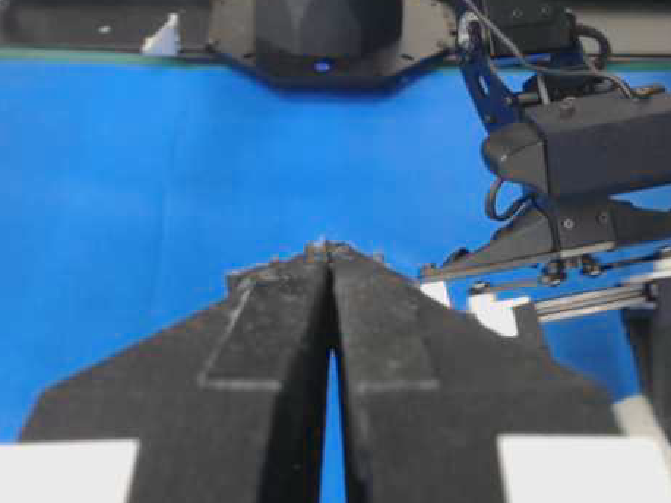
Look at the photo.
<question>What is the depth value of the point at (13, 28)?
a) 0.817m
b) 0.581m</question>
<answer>a</answer>
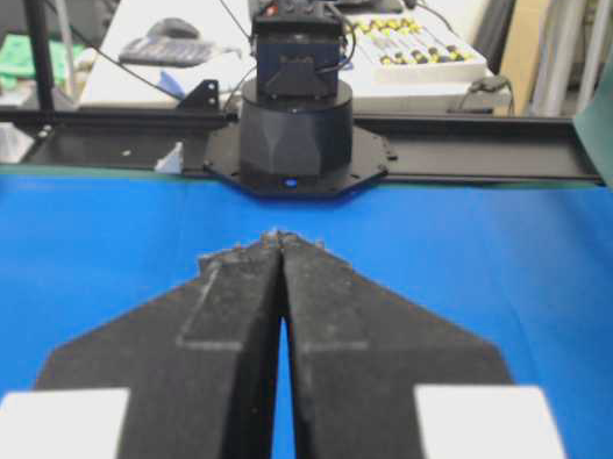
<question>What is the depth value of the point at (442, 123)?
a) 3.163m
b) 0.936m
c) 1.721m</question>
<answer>b</answer>
